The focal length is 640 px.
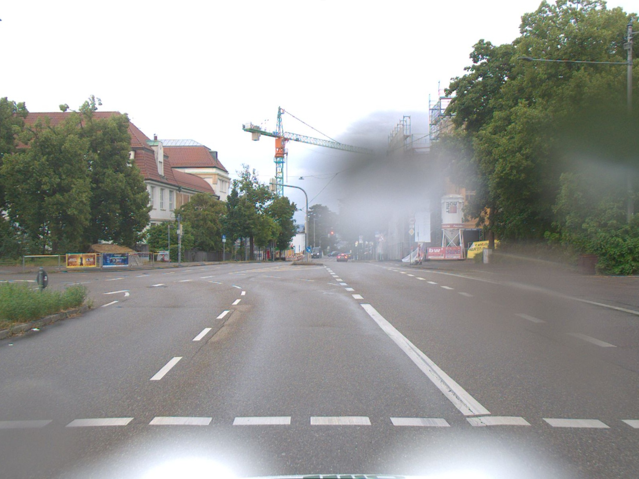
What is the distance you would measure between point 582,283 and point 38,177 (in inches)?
1421

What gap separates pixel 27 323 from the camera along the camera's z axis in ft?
39.5

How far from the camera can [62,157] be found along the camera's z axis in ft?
151

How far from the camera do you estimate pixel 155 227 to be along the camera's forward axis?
212ft

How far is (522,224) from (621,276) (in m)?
12.2

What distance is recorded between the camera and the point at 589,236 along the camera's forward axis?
104ft

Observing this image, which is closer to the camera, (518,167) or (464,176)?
(518,167)

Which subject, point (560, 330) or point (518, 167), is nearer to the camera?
point (560, 330)

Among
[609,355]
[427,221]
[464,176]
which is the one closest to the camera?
[609,355]

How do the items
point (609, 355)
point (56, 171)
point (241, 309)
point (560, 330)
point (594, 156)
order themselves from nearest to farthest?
point (609, 355) → point (560, 330) → point (241, 309) → point (594, 156) → point (56, 171)

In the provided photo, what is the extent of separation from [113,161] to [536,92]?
1375 inches

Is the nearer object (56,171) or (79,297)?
(79,297)

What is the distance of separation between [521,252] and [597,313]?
26.6 m

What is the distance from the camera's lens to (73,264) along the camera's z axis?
41.3m

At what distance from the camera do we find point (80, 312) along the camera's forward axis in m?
14.6

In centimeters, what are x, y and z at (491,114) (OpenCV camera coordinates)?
(1057, -733, 3966)

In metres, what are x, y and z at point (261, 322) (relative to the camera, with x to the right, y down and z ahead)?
(-1.13, 1.55, 12.64)

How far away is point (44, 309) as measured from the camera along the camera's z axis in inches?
498

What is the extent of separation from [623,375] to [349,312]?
293 inches

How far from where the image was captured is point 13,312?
12259mm

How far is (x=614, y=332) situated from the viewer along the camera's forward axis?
1153 cm

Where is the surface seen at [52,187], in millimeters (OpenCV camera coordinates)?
(-18636, -3445, 44958)

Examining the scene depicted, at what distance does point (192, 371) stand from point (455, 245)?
61.5 m
